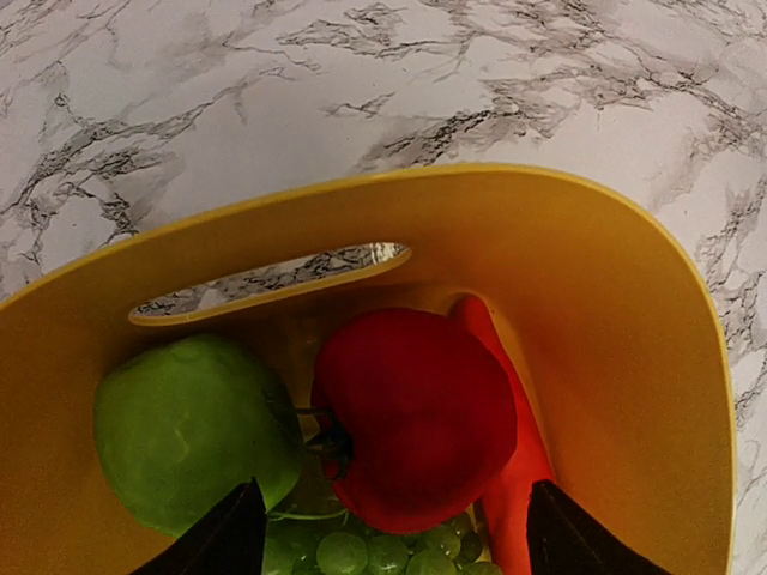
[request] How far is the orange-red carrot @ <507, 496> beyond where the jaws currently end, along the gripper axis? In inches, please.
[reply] About 1.6 inches along the axis.
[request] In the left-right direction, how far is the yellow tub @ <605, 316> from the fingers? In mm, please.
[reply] For the yellow tub @ <605, 316>: 63 millimeters to the right.
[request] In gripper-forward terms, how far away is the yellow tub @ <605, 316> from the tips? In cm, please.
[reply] It's 3.4 centimeters.
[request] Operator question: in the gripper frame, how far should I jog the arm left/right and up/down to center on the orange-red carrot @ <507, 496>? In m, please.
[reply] The alignment correction needed for the orange-red carrot @ <507, 496> in the end effector's frame is 0.048 meters to the right and 0.052 meters down.
